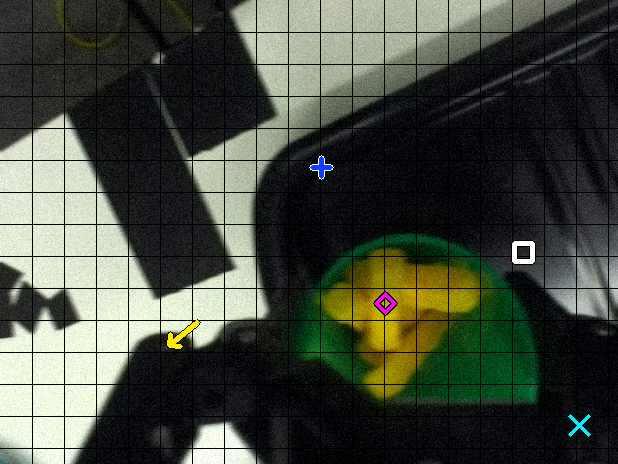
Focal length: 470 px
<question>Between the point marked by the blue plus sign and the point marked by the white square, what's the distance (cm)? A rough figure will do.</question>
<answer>9</answer>
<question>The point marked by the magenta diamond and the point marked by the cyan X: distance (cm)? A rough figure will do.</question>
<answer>8</answer>
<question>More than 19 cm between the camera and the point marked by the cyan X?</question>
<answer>no</answer>
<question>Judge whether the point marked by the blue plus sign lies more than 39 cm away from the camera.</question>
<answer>no</answer>
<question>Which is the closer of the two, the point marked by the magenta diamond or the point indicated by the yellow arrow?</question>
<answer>point indicated by the yellow arrow</answer>
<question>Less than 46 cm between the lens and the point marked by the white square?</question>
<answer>yes</answer>
